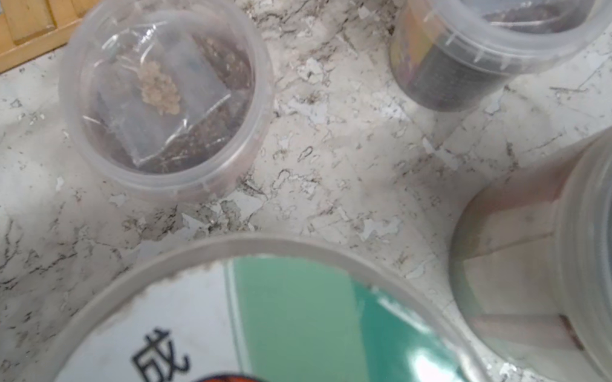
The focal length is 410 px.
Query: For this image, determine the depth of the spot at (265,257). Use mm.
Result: 61 millimetres
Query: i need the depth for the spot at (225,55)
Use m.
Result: 0.134 metres
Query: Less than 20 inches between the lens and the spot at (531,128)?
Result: yep
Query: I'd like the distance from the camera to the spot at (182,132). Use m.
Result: 0.128 metres
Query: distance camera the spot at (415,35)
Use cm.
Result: 16.3 centimetres
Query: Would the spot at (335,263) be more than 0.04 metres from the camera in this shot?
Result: yep
